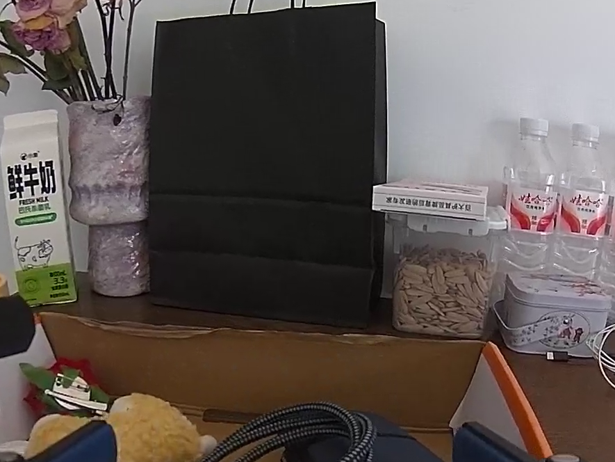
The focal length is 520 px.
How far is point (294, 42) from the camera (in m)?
0.47
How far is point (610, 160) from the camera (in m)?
0.48
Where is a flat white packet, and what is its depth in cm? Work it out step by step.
Location: (431, 197)
Endpoints: (372, 193), (487, 204)
Size in the image = √((487 - 372)² + (204 - 193)²) = 116 px
True size ≈ 9.8 cm
Depth = focal length · true size / size in the image = 520 · 9.8 / 116 = 43.9 cm
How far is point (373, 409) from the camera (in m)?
0.34
